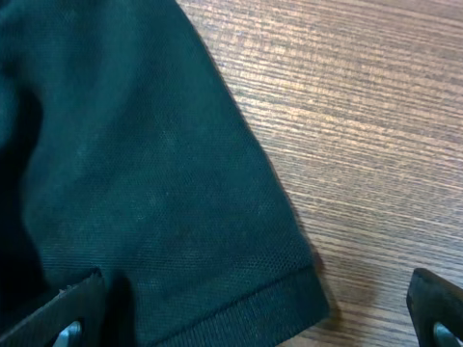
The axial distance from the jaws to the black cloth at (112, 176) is 3 centimeters.
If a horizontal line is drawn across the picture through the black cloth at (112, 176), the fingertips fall below it.
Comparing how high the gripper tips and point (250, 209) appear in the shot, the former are lower.
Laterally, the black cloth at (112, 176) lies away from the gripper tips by 5 centimeters left.
